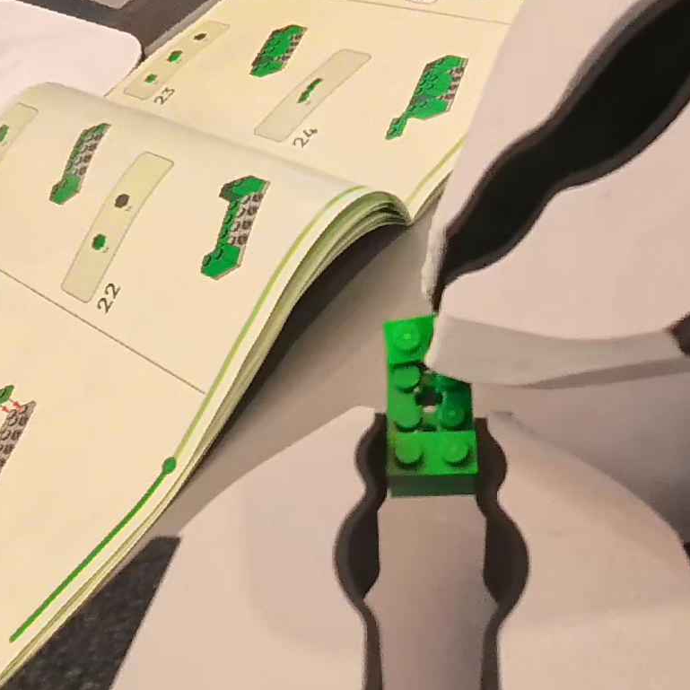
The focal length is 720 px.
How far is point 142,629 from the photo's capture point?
0.08 meters

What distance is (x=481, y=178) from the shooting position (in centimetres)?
11.1

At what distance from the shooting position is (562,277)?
0.09 metres

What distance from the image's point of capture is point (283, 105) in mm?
300

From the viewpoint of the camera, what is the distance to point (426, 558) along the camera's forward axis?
164mm

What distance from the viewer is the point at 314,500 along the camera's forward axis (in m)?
0.10

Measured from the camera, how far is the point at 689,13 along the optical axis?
9.0cm
